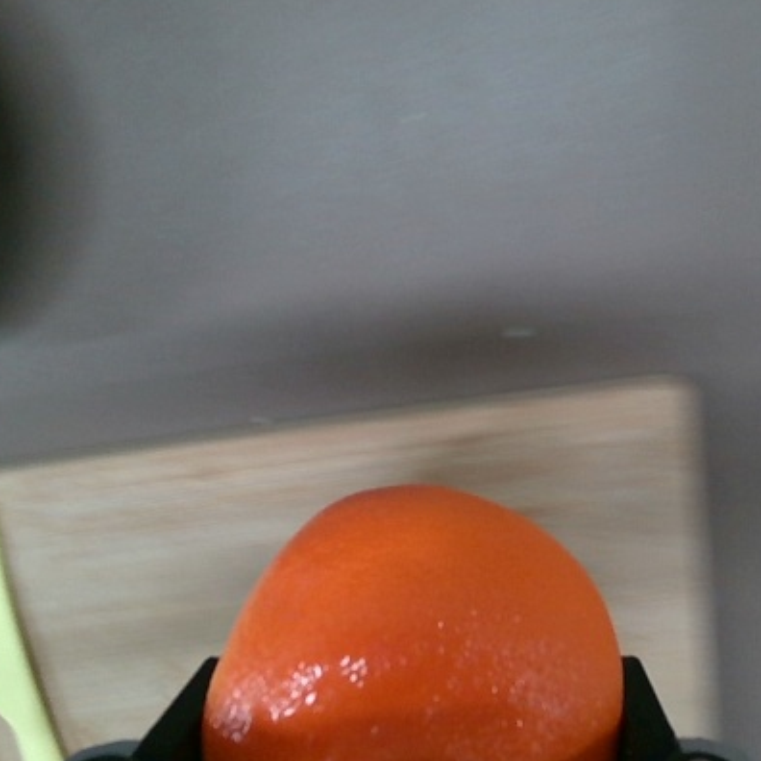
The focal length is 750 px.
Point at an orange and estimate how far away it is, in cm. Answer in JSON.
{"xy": [414, 696], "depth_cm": 10.8}
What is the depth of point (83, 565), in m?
0.24
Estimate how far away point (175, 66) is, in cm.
21.9
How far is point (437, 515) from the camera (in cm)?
12.9
